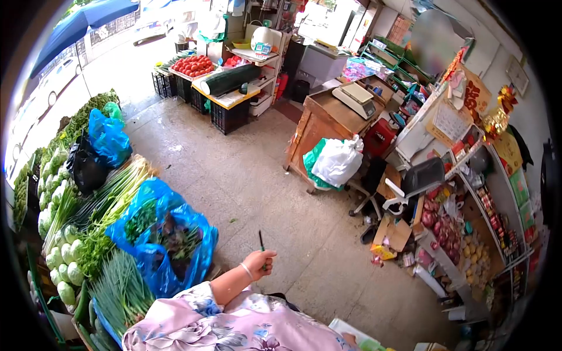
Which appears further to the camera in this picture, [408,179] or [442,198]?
[408,179]

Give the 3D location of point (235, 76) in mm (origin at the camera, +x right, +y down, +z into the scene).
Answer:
(-449, -1028, 1463)

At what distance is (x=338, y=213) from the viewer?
64.25 inches

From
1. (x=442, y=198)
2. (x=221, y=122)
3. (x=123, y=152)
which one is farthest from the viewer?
(x=221, y=122)

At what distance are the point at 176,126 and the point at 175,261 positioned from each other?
1.775 m

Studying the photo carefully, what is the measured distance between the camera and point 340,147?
1.080 m

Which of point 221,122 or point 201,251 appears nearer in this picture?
point 201,251

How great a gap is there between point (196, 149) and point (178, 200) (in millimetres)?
1108

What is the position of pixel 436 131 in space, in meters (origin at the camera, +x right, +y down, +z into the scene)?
(1.366, -0.462, 1.097)

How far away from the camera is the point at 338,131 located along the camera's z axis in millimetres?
1099

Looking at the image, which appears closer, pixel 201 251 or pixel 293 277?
pixel 201 251

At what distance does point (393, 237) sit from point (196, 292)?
5.265 feet

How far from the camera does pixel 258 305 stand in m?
0.331

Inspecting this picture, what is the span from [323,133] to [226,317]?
3.933 ft

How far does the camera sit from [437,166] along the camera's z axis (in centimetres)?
111.4

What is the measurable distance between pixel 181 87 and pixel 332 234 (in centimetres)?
244.4

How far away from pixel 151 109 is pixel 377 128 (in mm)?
3042

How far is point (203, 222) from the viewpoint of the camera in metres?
0.680

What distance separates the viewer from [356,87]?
4.116ft

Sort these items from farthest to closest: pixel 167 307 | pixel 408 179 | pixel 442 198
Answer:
pixel 408 179
pixel 442 198
pixel 167 307

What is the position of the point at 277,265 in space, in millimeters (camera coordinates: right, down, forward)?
(-38, 629, 1277)

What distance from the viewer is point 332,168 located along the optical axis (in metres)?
1.178

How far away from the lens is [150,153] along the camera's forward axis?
1.554 meters
